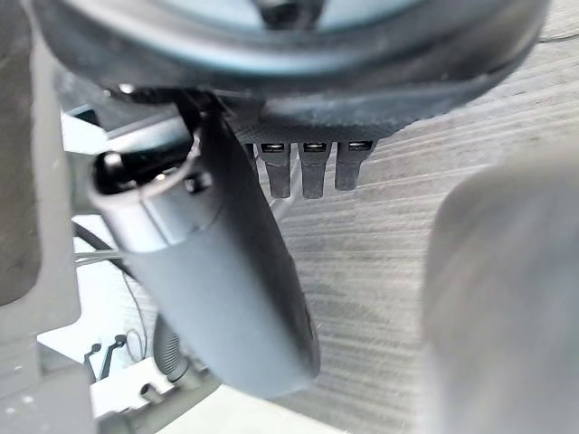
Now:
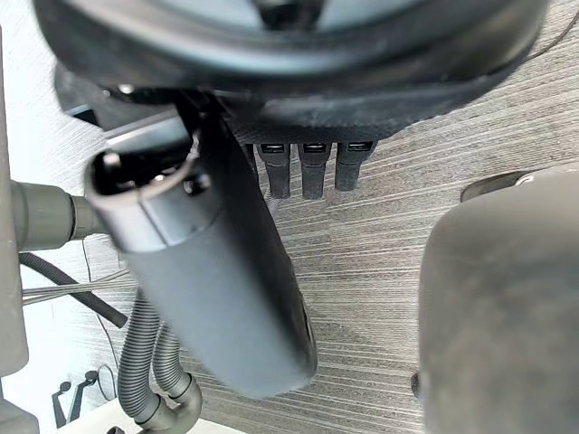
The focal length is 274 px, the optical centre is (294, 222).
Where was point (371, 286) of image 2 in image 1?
[394, 267]
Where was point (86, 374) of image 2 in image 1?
[115, 337]
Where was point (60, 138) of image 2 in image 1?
hidden
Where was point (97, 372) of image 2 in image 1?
[125, 336]
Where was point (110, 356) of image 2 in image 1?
[138, 322]
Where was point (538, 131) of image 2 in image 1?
out of view
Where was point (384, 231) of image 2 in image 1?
[413, 212]
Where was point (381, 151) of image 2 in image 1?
[414, 129]
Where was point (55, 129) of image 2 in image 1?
hidden
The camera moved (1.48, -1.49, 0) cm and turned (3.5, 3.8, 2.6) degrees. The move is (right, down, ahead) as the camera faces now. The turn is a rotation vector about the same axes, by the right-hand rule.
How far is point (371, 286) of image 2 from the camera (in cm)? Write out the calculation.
Same point in image 1: (394, 267)
Lens distortion: small
Corrected for the turn = (394, 267) rotated by (-3.5, -3.8, -2.6) degrees = (377, 279)
Shift in y = 279 − 286 = -7 px, too small to triangulate
Estimated depth ≈ 62.1 cm
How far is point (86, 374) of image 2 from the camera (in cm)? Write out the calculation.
Same point in image 1: (115, 337)
Lens distortion: small
Corrected for the turn = (115, 337) rotated by (-3.5, -3.8, -2.6) degrees = (88, 373)
Shift in x = 88 − 86 = 2 px, too small to triangulate
Estimated depth ≈ 121.2 cm
